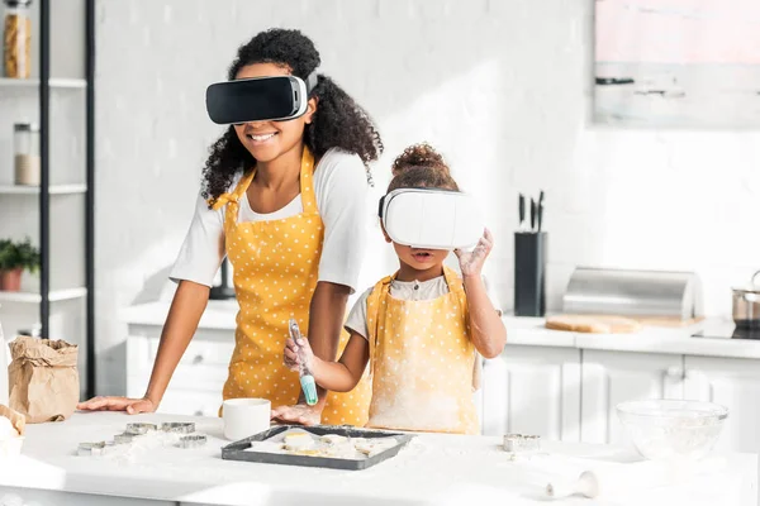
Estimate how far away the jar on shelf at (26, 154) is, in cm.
475.0
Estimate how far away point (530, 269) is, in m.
4.055
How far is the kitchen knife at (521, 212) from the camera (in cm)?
409.0
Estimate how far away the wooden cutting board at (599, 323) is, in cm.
370.3
